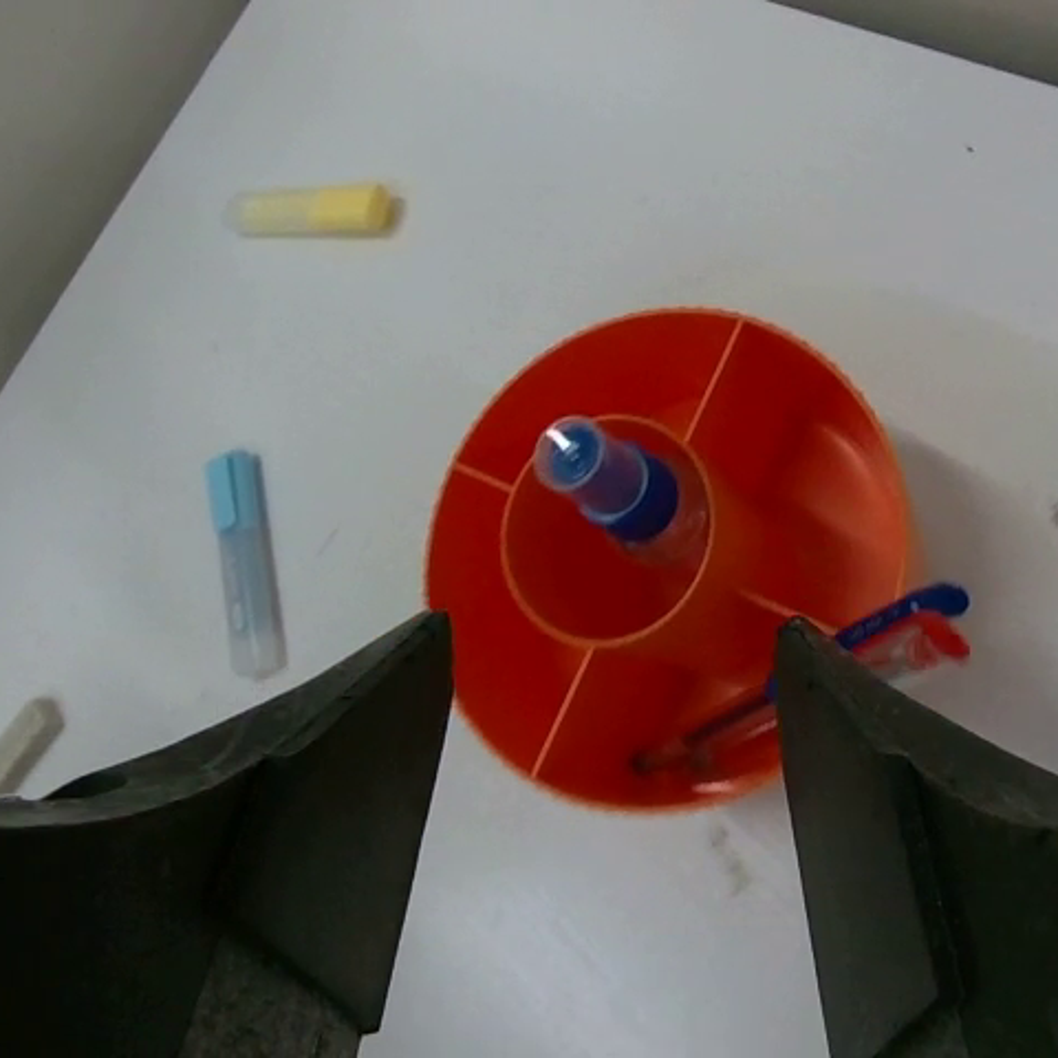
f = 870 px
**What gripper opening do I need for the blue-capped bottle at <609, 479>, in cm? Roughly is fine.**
Looks like 2 centimeters.

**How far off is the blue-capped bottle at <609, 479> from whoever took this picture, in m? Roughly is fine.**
Estimated at 0.19 meters.

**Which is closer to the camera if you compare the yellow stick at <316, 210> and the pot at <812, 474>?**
The pot is in front.

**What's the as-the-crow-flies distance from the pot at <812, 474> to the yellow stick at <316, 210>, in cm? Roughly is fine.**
Looks like 31 centimeters.

